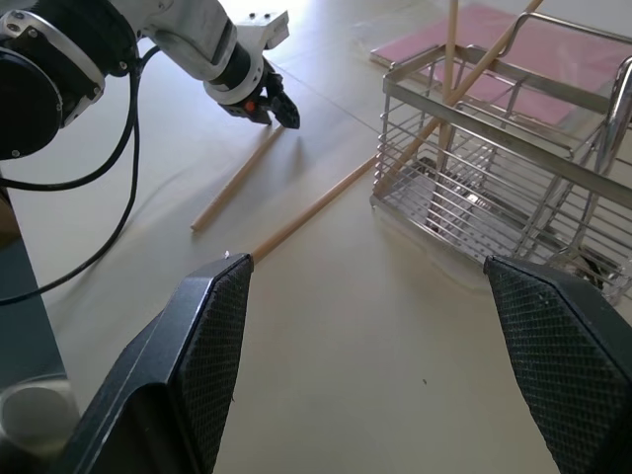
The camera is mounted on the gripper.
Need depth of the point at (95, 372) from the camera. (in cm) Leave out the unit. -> 28.1
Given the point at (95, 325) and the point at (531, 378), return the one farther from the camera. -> point at (95, 325)
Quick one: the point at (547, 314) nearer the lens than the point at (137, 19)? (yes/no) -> Yes
